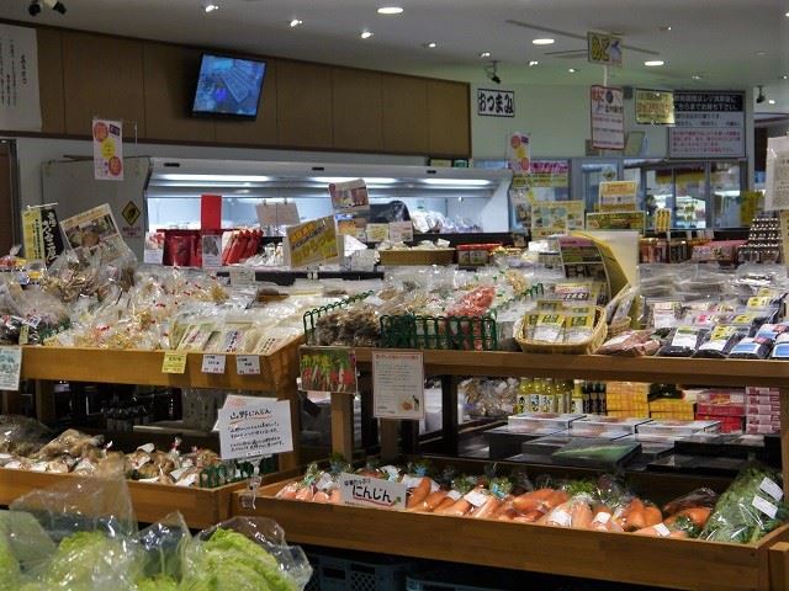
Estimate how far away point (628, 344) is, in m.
4.490
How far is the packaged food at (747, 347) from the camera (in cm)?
430.9
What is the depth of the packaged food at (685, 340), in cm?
443.8
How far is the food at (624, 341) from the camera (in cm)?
450.6
